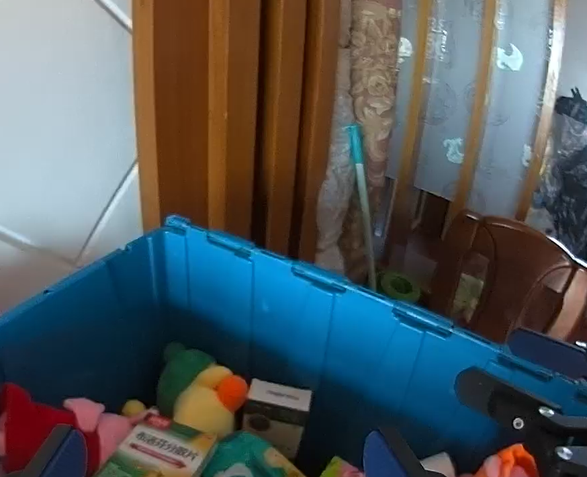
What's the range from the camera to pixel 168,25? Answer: Maybe 58.5 cm.
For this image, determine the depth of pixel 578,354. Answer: 19.9 cm, roughly.
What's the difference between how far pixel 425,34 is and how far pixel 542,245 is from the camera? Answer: That's about 24.2 cm.
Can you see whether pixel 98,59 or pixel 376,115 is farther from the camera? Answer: That would be pixel 376,115.
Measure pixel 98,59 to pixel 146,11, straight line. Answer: About 13.0 cm.
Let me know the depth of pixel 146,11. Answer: Approximately 55.8 cm.
